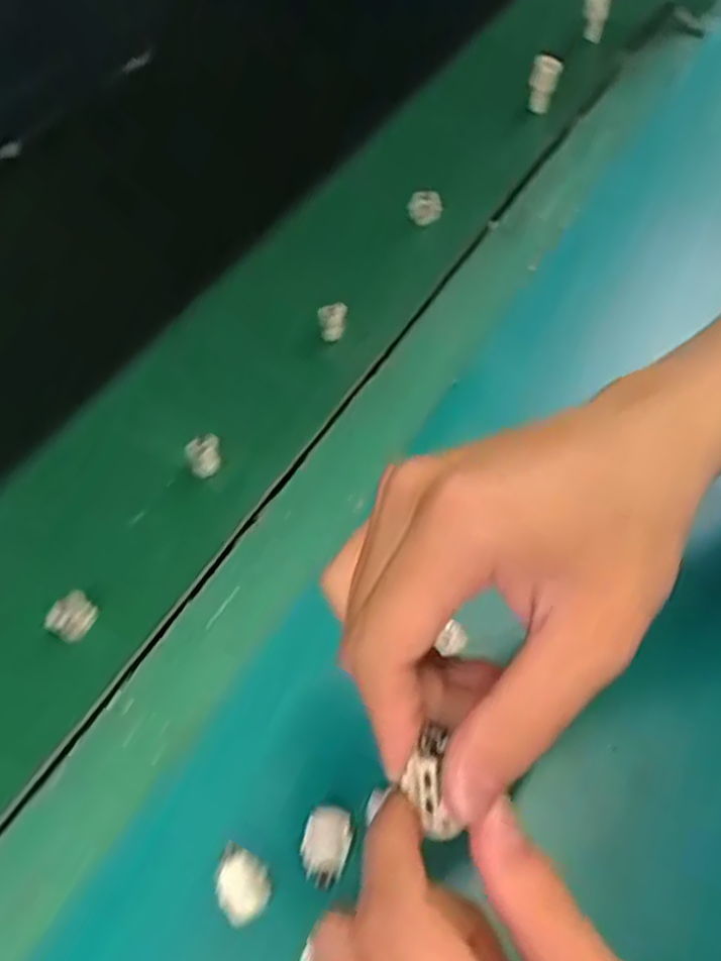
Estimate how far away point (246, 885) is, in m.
0.320
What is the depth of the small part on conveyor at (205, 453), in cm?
45.7
